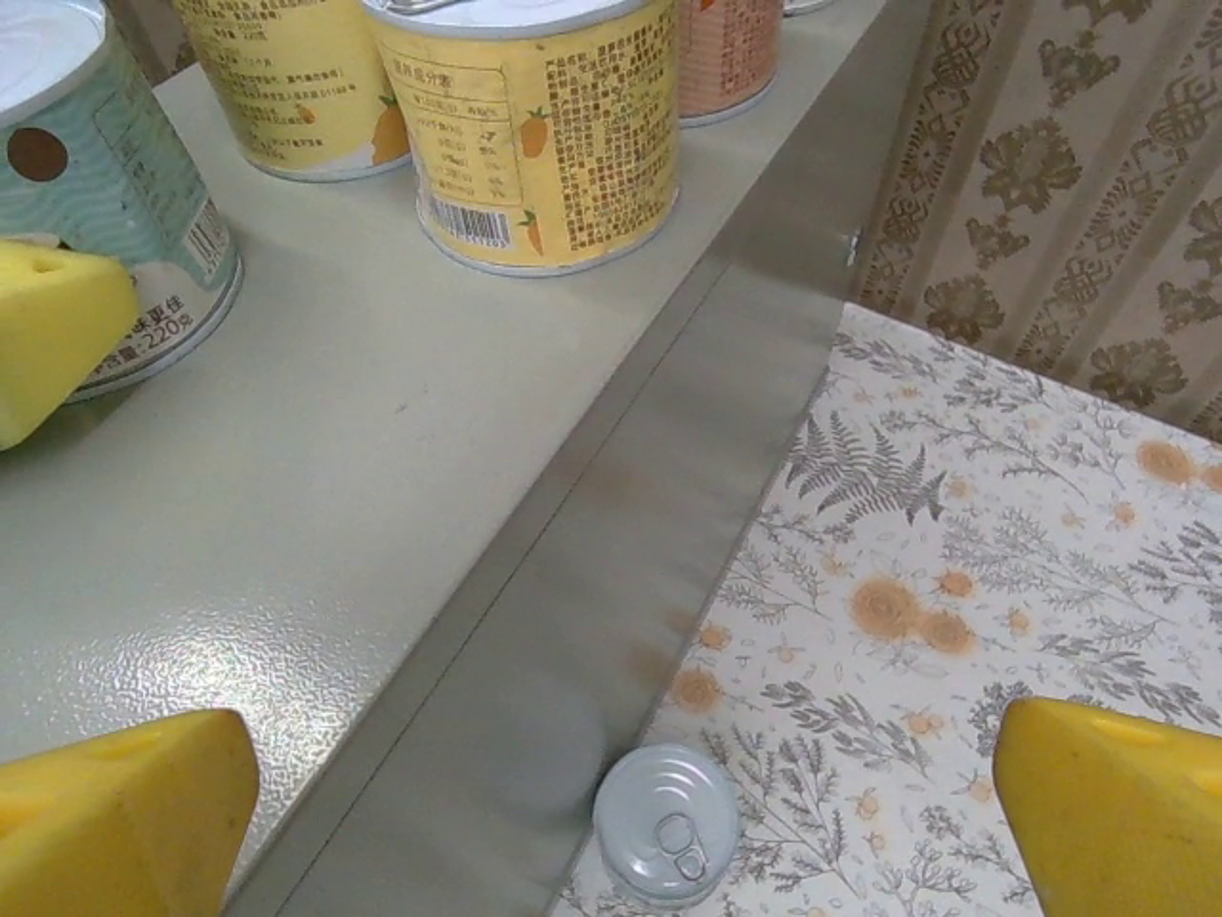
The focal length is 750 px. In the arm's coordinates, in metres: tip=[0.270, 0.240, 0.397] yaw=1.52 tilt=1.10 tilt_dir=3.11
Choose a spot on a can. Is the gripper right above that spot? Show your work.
Can: pixel (541, 104)
Spot straight below the gripper: (632, 804)
Error right in the image ≈ -0.015 m
Error up in the image ≈ 0.128 m
Image right, in the arm's axes = (cos(yaw), sin(yaw)) = (cos(1.52), sin(1.52)) = (0.051, 0.999)
Image up, in the arm's axes = (-sin(yaw), cos(yaw)) = (-0.999, 0.051)
Move = error right * image right + error up * image up = -0.015 * (0.051, 0.999) + 0.128 * (-0.999, 0.051) = (-0.129, -0.008) m
Goal = tip + move = (0.270, 0.240) + (-0.129, -0.008) = (0.141, 0.232) m
Distance to move = sqrt((-0.129)^2 + (-0.008)^2) = 0.129 m
Lined up (within 0.02 m)? 0.129 >= 0.02, so no
